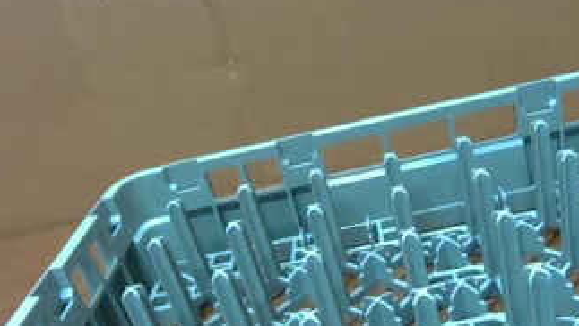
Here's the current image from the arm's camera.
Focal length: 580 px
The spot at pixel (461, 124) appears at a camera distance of 52.9 centimeters.
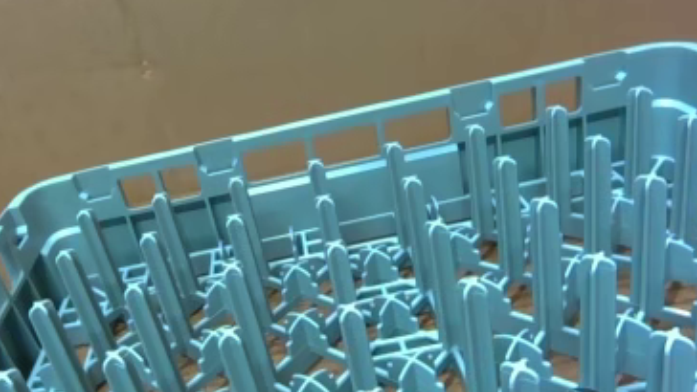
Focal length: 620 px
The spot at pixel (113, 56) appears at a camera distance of 55.9 centimeters.
